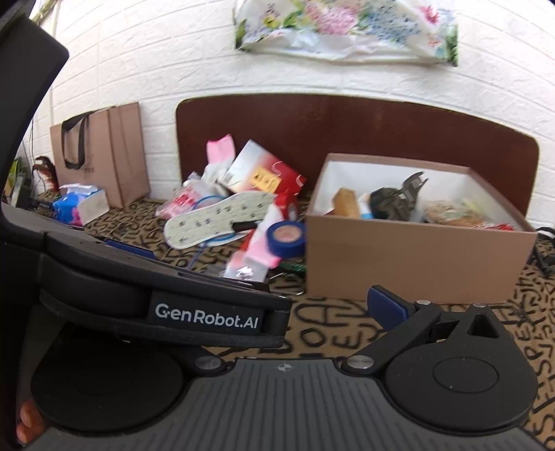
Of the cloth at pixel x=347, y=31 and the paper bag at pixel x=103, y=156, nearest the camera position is the cloth.
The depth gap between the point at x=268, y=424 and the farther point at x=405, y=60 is 14 inches.
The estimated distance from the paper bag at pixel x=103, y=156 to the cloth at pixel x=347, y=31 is 23 inches.
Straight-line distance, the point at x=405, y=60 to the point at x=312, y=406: 21 inches.
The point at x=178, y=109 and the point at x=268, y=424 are 25 inches apart.
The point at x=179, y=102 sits 20 inches from the camera.
